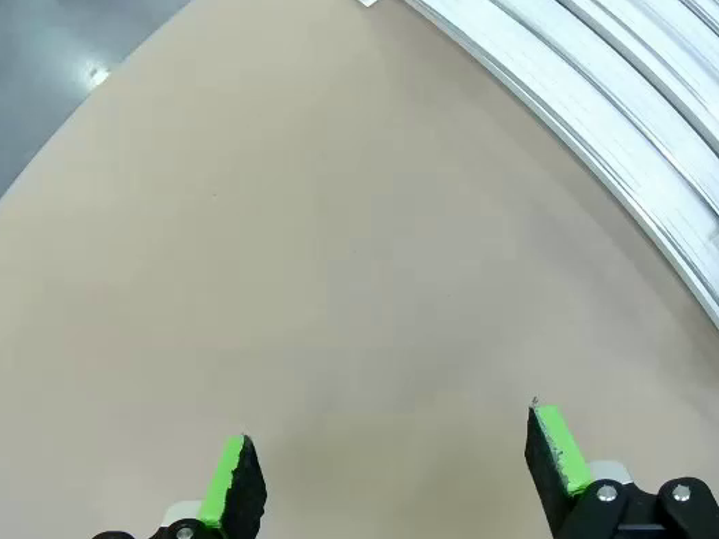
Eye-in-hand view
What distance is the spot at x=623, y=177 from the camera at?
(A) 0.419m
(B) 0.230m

B

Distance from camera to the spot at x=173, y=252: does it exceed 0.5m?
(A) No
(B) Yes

A

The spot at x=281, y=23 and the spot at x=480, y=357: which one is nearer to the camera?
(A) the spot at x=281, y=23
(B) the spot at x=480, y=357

B

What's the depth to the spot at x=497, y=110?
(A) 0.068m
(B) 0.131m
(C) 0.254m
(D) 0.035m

C

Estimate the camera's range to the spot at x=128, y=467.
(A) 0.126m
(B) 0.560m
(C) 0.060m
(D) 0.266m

D

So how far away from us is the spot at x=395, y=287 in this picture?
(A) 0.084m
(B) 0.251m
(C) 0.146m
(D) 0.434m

B

